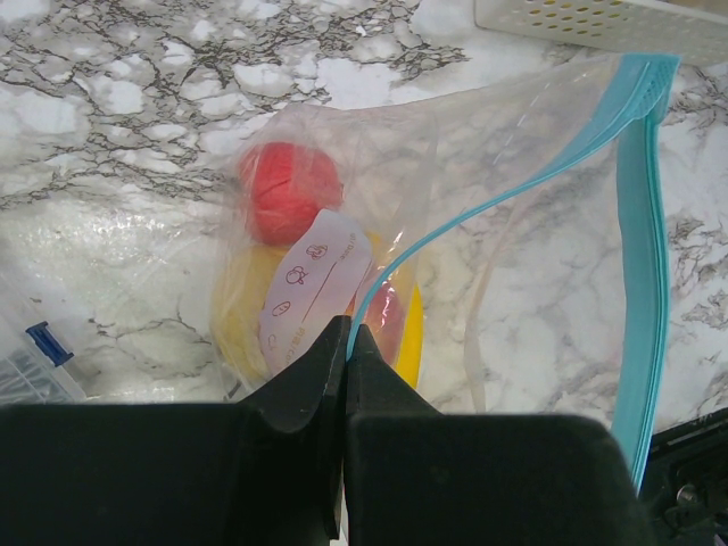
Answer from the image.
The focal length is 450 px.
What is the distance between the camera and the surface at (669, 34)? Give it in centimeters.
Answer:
The camera is 36.3 cm from the surface at (669, 34).
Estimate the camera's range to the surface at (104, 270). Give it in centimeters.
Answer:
Approximately 28.8 cm.
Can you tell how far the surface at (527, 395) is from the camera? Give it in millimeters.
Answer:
Close to 401 mm.
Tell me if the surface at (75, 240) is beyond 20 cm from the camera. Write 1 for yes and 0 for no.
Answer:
1
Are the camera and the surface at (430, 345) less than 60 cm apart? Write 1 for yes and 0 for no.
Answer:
1
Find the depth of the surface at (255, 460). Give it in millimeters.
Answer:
It's about 43 mm away.
